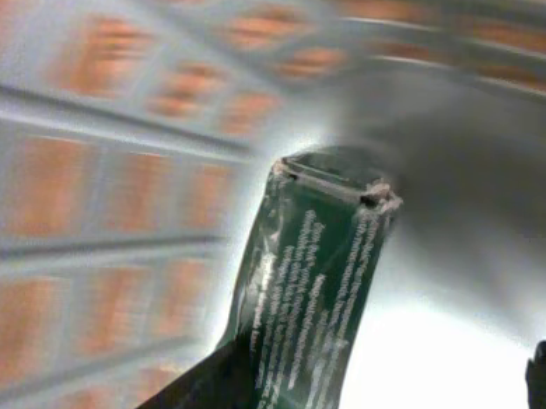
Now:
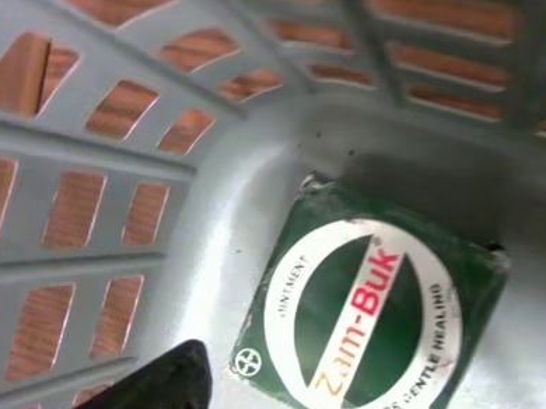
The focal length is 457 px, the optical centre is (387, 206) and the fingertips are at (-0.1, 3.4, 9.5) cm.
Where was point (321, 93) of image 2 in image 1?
[383, 68]
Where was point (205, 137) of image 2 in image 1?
[260, 117]
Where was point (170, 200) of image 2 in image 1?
[224, 183]
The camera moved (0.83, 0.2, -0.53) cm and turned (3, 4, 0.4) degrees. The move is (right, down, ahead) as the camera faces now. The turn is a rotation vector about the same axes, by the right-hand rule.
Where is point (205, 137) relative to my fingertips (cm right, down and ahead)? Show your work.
Same point in image 1: (260, 117)
Lens distortion: small
Corrected for the turn = (260, 117) rotated by (-3, -4, -0.4) degrees = (226, 141)
Shift in x = 226 - 205 = 21 px
Pixels from centre = 226 - 387 = -161 px
Depth = (focal length * move right - pixels from centre * move ahead) / shift = (457 * 0.83 - (-161) * (-0.53)) / 21 = (379.31 - 85.33) / 21 = 293.98 / 21 = 14.0 cm
Right of the camera = (x - centre x) * depth / focal length = (205 - 387) * 14.0 / 457 = -5.6 cm
Down from the camera = (y - centre y) * depth / focal length = (137 - 206) * 14.0 / 457 = -2.1 cm
From the fingertips = (right, down, depth) - fingertips = (-5.6, -2.1, 14.0) - (-0.1, 3.4, 9.5) = (-5.5, -5.5, 4.5) cm
Between the fingers? no
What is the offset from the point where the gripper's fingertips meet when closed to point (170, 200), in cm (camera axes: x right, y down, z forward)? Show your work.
Same point in image 1: (224, 183)
Lens distortion: small, but the parallax is too slight for a reliable depth
Estimated depth ~ 14.7 cm
Right of the camera = (x - centre x) * depth / focal length = (170 - 387) * 14.7 / 457 = -7.0 cm
Down from the camera = (y - centre y) * depth / focal length = (200 - 206) * 14.7 / 457 = -0.2 cm
From the fingertips = (right, down, depth) - fingertips = (-7.0, -0.2, 14.7) - (-0.1, 3.4, 9.5) = (-6.9, -3.6, 5.2) cm
Between the fingers? no
